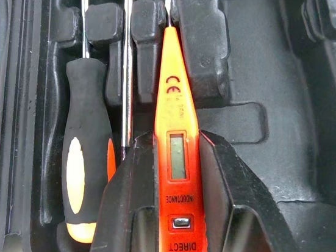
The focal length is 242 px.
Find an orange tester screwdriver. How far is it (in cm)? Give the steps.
Pixel: (176, 101)
Edge pixels: (158, 147), (199, 146)
Size in the image = sqrt((199 - 158)^2 + (147 - 146)^2) = 41 px
Physical size: about 1.6 cm
Depth = focal length * physical size / size in the image = 242 * 1.6 / 41 = 9.4 cm
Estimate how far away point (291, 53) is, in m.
0.110
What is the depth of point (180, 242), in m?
0.084
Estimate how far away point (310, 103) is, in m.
0.106
